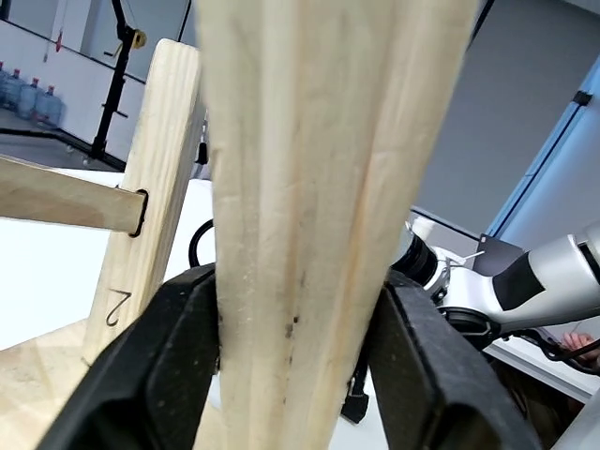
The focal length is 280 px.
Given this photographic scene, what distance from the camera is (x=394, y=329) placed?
6.5 centimetres

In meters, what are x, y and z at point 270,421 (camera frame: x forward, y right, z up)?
(0.090, -0.009, -0.056)

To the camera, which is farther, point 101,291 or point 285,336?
point 101,291

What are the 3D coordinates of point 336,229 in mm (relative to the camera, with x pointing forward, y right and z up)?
(60, 8, 3)

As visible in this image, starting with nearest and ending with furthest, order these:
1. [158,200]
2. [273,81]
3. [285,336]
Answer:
[273,81] → [285,336] → [158,200]

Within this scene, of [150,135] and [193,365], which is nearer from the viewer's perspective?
[193,365]

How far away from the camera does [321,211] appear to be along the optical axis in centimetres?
5.8

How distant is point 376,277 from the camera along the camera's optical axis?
66 millimetres

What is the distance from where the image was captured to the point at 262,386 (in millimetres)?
84

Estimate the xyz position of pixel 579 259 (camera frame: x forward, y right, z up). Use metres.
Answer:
(0.246, 0.244, -0.012)

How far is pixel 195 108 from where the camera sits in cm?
17.3

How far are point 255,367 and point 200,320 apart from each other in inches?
0.92

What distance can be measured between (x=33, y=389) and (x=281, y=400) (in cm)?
16.4

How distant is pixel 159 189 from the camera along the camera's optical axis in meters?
0.174

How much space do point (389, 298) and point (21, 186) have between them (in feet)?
0.489

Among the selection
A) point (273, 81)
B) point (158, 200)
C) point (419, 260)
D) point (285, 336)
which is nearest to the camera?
point (273, 81)

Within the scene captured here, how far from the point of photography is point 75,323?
209 millimetres

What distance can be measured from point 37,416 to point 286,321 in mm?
170

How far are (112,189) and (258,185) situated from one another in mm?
137

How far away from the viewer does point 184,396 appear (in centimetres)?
6.1

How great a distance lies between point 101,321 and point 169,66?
0.164 metres

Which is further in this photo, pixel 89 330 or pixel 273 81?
pixel 89 330

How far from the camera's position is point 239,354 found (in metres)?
0.079
